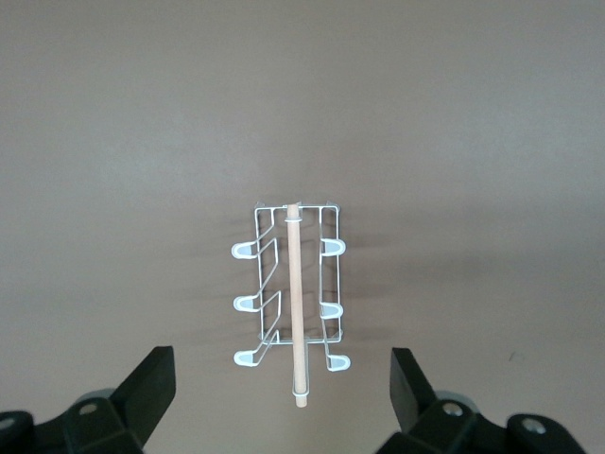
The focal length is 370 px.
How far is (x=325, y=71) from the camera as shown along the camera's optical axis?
0.56 m

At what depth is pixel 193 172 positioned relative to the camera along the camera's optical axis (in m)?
0.58

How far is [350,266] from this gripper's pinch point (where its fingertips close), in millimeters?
446

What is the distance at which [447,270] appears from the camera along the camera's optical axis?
1.971 ft

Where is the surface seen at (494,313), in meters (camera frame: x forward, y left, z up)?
(0.610, -0.317, -0.138)

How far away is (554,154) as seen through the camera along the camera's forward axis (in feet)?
1.88

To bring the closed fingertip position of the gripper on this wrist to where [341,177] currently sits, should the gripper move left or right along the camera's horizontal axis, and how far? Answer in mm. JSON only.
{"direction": "right", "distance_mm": 68}

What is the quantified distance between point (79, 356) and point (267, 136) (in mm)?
493

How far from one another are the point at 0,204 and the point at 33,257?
9.8 cm

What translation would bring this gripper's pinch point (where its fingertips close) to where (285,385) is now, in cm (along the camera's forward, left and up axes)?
(46.8, 2.3, -20.5)

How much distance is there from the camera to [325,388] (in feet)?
2.07

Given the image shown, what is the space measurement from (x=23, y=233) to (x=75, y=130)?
7.53 inches

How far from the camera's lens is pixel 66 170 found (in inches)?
22.98

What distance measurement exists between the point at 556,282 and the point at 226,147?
0.58 meters

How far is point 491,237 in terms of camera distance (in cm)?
59.3

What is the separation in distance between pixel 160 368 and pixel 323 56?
1.754 ft

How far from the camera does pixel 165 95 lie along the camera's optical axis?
1.862 ft

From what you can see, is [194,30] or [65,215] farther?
[65,215]

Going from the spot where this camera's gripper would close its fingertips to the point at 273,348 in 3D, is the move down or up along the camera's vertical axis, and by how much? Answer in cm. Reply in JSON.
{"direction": "down", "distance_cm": 13.7}

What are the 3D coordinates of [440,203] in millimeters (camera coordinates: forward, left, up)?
(586, -217, 44)

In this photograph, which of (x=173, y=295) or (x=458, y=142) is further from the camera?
(x=173, y=295)

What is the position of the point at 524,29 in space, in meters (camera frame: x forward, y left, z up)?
(0.549, -0.331, 0.304)

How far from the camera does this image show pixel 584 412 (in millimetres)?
632

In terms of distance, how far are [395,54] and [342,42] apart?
8.3 centimetres

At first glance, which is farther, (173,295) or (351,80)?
(173,295)
